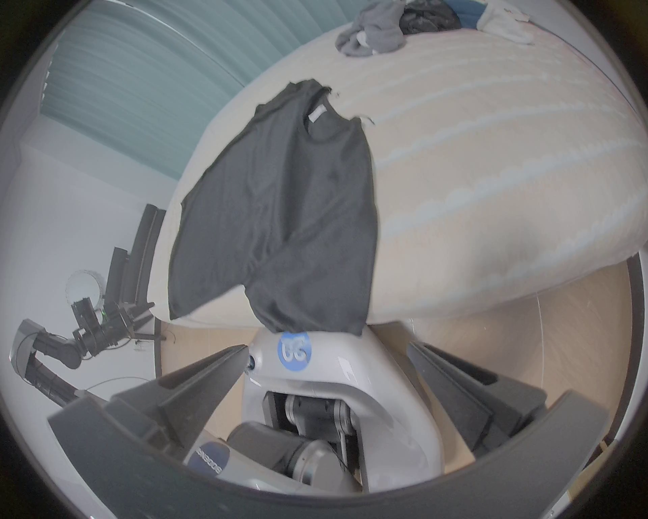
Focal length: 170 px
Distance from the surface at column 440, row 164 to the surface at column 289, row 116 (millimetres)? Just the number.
312

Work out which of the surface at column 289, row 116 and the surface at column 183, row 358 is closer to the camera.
surface at column 289, row 116

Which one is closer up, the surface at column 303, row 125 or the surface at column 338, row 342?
surface at column 303, row 125

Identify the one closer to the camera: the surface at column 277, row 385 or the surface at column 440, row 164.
surface at column 440, row 164

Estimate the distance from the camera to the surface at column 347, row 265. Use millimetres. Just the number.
156

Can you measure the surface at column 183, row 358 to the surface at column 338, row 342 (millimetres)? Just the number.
1604

